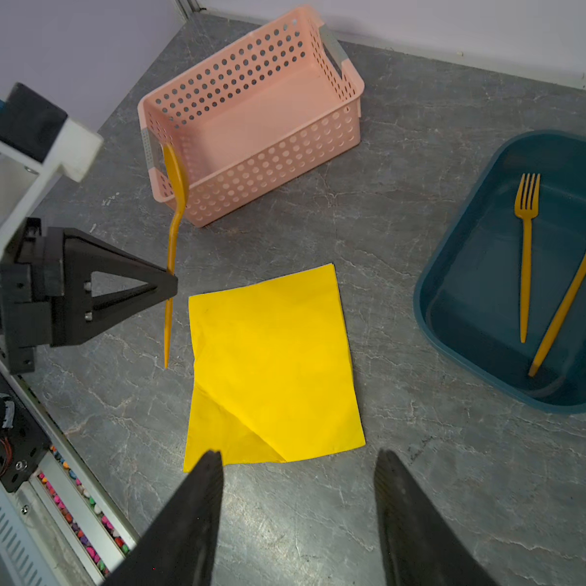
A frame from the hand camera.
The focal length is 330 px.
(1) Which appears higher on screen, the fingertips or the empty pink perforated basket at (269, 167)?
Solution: the empty pink perforated basket at (269, 167)
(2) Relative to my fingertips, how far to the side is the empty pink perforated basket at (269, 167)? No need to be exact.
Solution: 3 cm left
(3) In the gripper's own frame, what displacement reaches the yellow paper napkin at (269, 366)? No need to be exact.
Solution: 3 cm left, 17 cm down and 25 cm forward
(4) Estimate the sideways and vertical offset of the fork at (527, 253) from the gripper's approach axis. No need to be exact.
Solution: 25 cm right and 5 cm down
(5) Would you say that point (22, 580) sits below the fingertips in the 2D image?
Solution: yes
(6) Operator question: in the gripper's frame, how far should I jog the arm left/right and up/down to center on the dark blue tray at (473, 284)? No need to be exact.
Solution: 20 cm right and 8 cm down
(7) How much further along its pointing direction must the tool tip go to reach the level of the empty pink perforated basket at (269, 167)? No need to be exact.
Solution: 40 cm
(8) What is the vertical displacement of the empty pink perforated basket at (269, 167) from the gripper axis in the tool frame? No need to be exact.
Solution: 2 cm up
